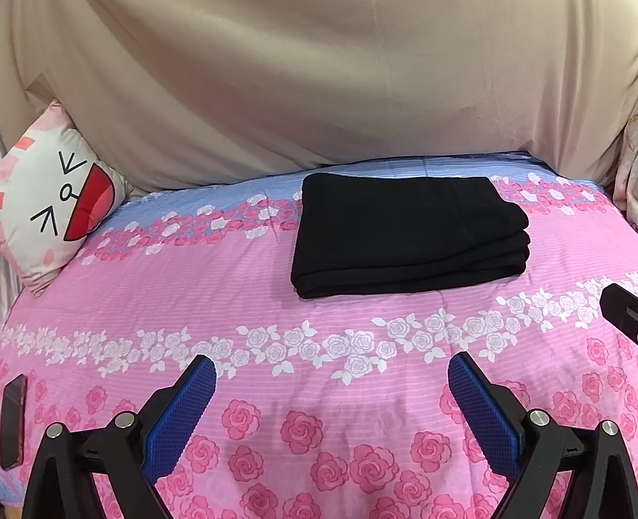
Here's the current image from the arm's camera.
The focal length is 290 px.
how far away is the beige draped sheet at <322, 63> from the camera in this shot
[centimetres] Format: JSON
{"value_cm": 36.9}
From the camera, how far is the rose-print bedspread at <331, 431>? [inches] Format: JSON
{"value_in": 8.2}
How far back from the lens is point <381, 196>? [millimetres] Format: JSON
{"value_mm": 378}
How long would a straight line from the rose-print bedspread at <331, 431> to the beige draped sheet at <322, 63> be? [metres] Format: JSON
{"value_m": 0.466}
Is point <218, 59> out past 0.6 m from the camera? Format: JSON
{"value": false}
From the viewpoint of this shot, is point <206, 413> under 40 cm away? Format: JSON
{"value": true}
